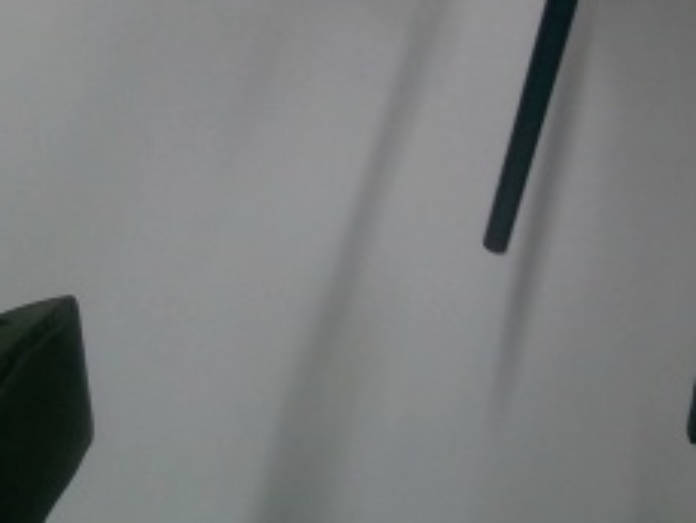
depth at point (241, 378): 7.1 in.
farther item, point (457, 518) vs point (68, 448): Point (457, 518).
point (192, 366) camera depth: 7.2 in.
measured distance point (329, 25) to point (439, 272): 3.9 in.
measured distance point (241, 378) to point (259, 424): 0.5 in.
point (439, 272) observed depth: 7.6 in.
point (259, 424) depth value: 6.9 in.
